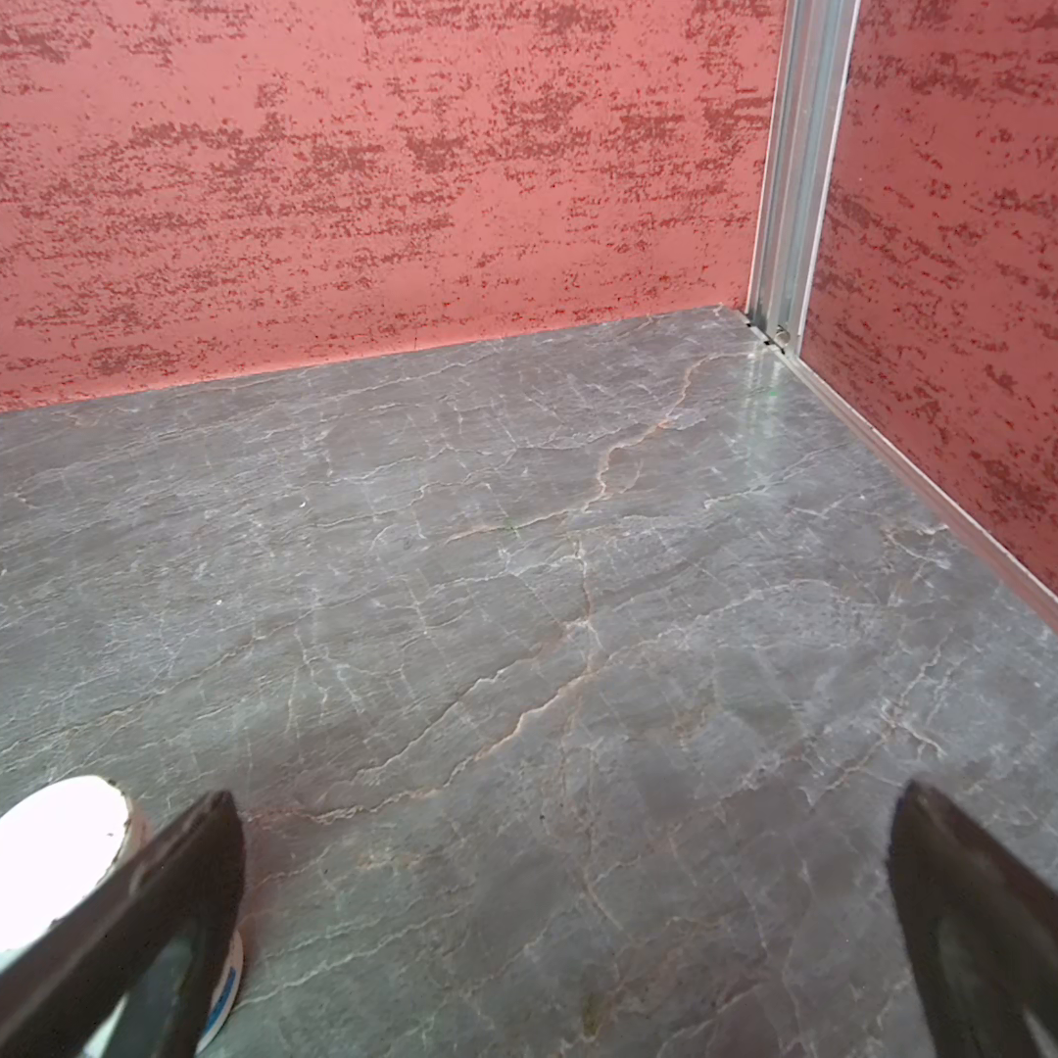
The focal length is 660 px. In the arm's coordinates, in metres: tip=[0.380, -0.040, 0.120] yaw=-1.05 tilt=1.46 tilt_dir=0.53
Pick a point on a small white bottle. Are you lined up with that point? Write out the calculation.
Small white bottle: pixel (44, 865)
Spot straight below the gripper: below the image
Error right in the image: about -0.102 m
Error up in the image: about 0.017 m
Image right, in the arm's axes = (cos(yaw), sin(yaw)) = (cos(-1.05), sin(-1.05)) = (0.498, -0.867)
Image up, in the arm's axes = (-sin(yaw), cos(yaw)) = (0.867, 0.498)
Move = error right * image right + error up * image up = -0.102 * (0.498, -0.867) + 0.017 * (0.867, 0.498) = (-0.036, 0.097) m
Target = tip + move = (0.380, -0.040) + (-0.036, 0.097) = (0.344, 0.057) m
Distance to move = sqrt((-0.036)^2 + 0.097^2) = 0.103 m
Lined up (within 0.02 m)? 0.103 >= 0.02, so no
